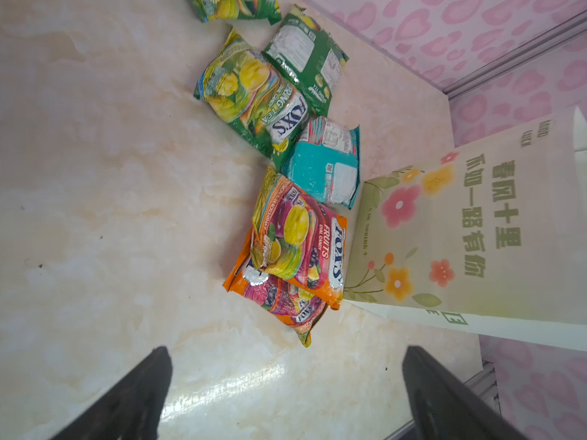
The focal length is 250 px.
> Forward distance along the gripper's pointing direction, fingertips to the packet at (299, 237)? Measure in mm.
191 mm along the approach axis.
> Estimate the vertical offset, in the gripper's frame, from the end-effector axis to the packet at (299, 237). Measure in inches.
Move 2.4 in down.
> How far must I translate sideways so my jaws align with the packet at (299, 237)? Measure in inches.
Just about 0.7 in right.
